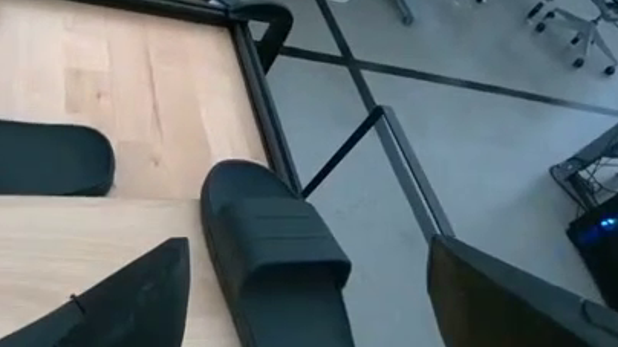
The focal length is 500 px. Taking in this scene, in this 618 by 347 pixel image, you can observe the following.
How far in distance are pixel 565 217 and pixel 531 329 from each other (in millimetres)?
2717

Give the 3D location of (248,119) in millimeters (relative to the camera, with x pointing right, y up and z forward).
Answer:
(-72, 63, 576)

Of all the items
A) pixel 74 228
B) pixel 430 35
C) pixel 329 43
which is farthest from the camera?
pixel 430 35

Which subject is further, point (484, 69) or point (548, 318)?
point (484, 69)

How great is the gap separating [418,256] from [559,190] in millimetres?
1183

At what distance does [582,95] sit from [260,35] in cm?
342.1

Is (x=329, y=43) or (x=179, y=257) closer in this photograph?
(x=179, y=257)

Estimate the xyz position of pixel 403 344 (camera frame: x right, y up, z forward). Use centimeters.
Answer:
(29.2, -54.2, 159.1)

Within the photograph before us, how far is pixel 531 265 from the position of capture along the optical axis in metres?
2.15

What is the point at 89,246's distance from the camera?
34.9cm

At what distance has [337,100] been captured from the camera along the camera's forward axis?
2217 millimetres

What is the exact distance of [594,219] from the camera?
2.33 m

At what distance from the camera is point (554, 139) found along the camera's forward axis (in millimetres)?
2955

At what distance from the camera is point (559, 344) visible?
69 mm

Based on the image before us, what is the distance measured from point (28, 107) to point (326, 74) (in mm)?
1933

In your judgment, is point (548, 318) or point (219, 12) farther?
point (219, 12)

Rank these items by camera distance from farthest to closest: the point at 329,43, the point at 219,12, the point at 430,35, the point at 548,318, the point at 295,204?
the point at 430,35 > the point at 329,43 > the point at 219,12 > the point at 295,204 > the point at 548,318

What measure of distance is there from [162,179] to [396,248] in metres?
1.46

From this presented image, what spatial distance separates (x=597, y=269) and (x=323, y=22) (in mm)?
1718

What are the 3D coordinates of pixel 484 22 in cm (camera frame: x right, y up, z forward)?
(120.1, 105.3, 354.6)

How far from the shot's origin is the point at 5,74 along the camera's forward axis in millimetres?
451

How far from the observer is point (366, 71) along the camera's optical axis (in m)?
2.47

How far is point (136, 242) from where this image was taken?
0.37 m
